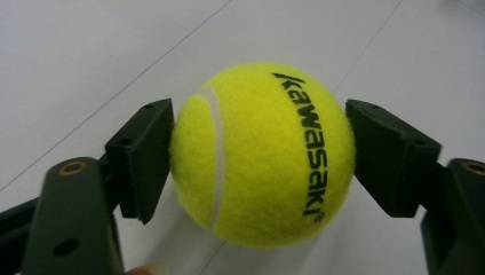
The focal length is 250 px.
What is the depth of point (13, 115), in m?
0.123
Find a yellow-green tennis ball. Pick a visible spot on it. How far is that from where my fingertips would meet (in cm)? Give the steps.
Where the fingertips would meet: pixel (253, 126), depth: about 10.8 cm
Yellow-green tennis ball: pixel (263, 151), depth: about 7.4 cm
Forward = object depth - fingertip depth = 7.4 - 10.8 = -3.4 cm
Right of the fingertips: about 0.2 cm
Down from the fingertips: about 0.9 cm
Straight-line distance = sqrt(forward^2 + right^2 + down^2) = sqrt((-3.4)^2 + 0.2^2 + 0.9^2) = 3.5 cm
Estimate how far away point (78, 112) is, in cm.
12.6
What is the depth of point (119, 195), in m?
0.077
